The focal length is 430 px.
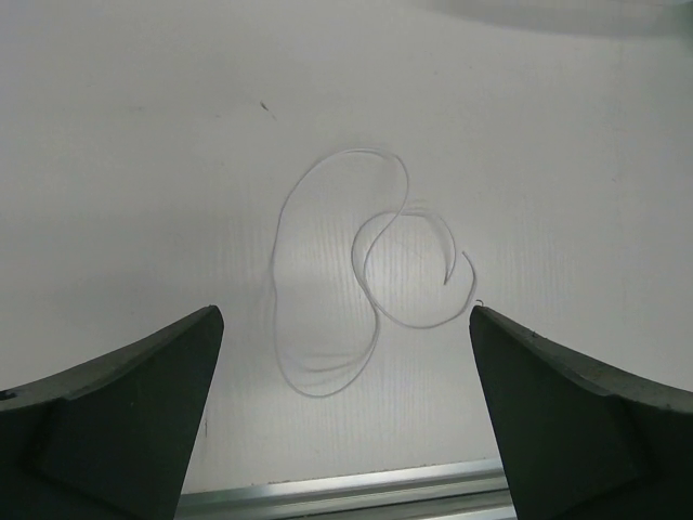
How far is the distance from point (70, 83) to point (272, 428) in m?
0.27

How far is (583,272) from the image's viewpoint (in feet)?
1.14

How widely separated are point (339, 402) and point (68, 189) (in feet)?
0.77

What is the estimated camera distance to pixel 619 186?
0.35 metres

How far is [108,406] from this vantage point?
8.1cm

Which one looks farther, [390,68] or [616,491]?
[390,68]

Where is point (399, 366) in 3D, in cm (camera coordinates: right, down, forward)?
(3.7, 7.5, 31.8)

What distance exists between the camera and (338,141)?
30.9cm

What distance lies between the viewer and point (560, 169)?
13.55 inches

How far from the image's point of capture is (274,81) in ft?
0.98

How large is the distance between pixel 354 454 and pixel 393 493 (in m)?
0.04

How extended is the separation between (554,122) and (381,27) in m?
0.16

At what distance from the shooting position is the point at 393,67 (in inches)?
12.48

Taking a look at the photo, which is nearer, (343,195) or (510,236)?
(343,195)

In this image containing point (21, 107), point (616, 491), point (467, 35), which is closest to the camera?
point (616, 491)

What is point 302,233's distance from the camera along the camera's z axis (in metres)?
0.30

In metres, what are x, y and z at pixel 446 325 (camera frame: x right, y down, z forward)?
(0.075, 0.045, 0.325)
